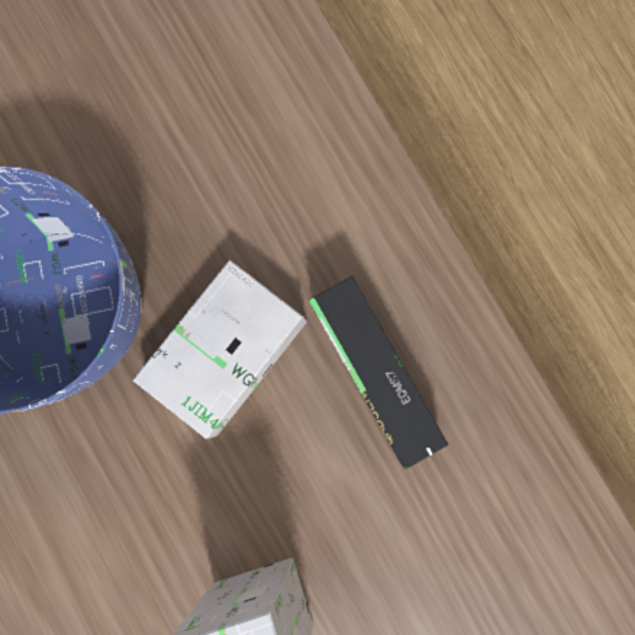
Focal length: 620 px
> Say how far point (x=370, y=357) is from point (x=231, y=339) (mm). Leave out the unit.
73
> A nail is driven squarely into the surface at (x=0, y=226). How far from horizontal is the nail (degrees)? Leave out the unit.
16
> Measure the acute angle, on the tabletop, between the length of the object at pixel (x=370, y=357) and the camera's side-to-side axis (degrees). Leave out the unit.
61
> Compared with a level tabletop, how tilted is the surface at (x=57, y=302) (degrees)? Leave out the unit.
0
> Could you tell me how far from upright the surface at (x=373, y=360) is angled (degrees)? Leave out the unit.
90
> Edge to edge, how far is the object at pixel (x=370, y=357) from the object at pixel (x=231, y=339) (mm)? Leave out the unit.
7
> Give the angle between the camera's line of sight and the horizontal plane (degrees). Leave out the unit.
81
